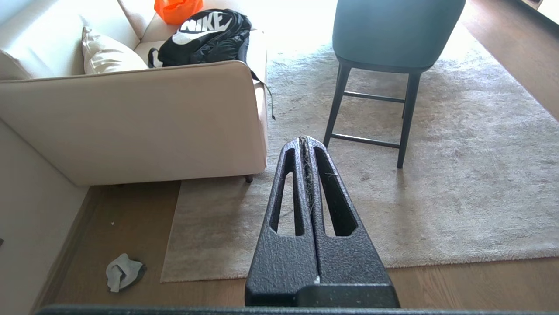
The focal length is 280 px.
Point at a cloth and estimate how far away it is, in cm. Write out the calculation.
Pixel: (122, 272)
Opposite edges: (113, 260), (132, 284)
Span in pixels = √((132 - 113)² + (284 - 260)²) = 31 px
Actual span ≈ 11.8 cm
Distance = focal length · actual span / span in pixels = 280 · 11.8 / 31 = 106.6 cm
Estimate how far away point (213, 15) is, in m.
1.32
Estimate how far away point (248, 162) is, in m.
1.15
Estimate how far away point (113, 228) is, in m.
1.25
